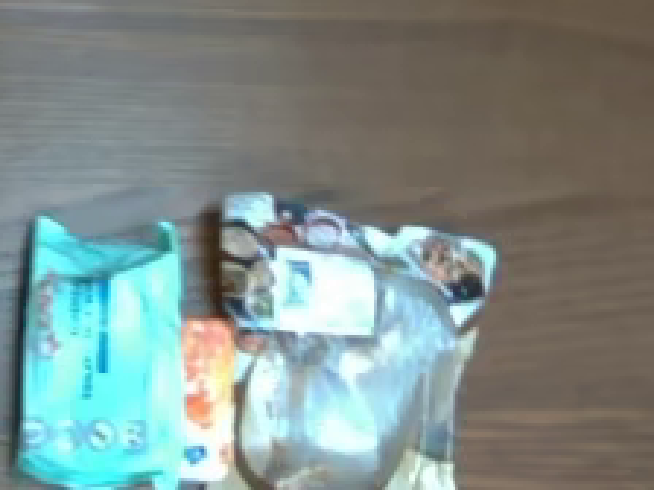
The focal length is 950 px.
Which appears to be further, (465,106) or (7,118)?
(465,106)

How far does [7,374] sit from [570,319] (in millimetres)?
312

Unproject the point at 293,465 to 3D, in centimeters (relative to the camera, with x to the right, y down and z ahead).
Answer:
(-1.8, 10.5, 46.8)

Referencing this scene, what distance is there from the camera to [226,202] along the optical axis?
19.41 inches

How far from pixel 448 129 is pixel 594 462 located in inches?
7.74

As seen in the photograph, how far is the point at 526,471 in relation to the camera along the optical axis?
54.8 cm

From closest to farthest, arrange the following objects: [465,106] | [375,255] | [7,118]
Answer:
[7,118], [375,255], [465,106]

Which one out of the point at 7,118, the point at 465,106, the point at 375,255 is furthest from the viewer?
the point at 465,106

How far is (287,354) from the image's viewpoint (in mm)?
469

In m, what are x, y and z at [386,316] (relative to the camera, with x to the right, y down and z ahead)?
(0.026, 0.034, 0.480)

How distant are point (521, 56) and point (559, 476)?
0.233 meters

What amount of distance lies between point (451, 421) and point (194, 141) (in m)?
0.184

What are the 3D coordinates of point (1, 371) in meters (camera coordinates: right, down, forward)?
(-0.154, 0.062, 0.436)

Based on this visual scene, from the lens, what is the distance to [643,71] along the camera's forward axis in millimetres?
611

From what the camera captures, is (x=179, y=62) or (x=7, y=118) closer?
(x=7, y=118)

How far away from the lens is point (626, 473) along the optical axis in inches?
22.58

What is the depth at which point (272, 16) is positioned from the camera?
51.6 cm

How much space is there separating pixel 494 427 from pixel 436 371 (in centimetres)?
7.7

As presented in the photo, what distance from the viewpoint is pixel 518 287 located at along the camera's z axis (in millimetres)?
559

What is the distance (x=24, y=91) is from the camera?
1.491 ft

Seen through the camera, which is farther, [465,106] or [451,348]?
[465,106]

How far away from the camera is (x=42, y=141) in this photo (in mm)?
456

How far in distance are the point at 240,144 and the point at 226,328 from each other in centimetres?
10.1
